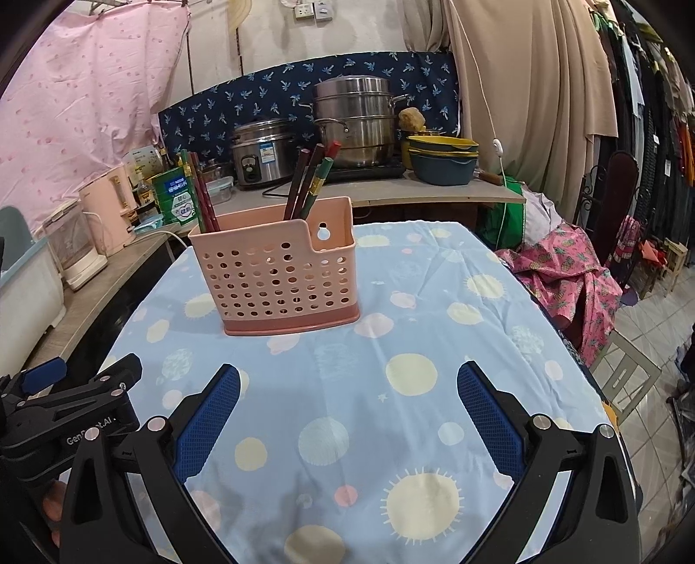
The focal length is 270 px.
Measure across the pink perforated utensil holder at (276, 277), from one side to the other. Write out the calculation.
Real span ≈ 15.9 cm
Edge pixels: (268, 206), (285, 332)
Span in pixels = √((285 − 268)² + (332 − 206)²) = 127 px
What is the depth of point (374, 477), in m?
0.18
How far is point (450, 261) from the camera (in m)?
0.44
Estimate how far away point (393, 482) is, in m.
0.18
